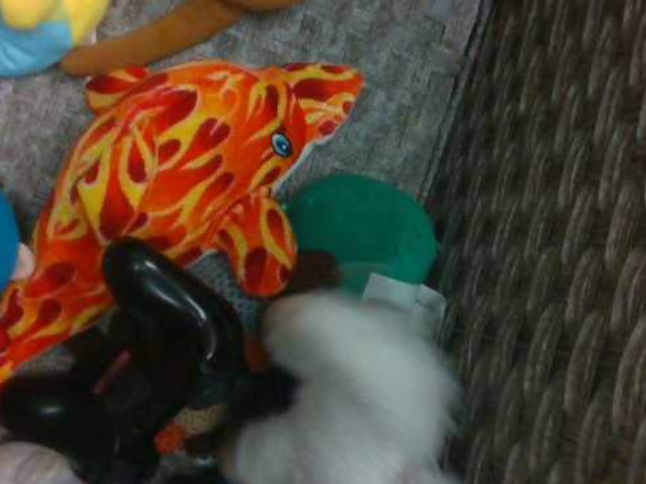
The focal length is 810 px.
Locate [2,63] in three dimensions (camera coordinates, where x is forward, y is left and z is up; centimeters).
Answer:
(36.3, 14.4, 8.0)

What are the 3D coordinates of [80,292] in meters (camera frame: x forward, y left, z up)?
(0.375, 0.112, -0.023)

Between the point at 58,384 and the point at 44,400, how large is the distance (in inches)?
0.48

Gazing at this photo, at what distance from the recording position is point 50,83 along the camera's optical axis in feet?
1.275

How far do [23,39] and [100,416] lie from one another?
0.172 meters

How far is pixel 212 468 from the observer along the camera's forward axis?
41.4 centimetres

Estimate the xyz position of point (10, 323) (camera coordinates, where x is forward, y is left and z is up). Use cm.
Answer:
(37.3, 14.3, -3.7)

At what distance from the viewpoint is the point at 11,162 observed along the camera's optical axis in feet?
1.264

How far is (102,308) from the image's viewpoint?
1.260 feet

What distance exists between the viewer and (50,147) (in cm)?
39.0

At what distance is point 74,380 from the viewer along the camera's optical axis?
0.396 m

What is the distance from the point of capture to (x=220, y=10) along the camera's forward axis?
397 millimetres

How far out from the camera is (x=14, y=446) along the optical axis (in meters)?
0.382

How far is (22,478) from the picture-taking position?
370 mm

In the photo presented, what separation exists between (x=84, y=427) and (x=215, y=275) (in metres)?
0.091
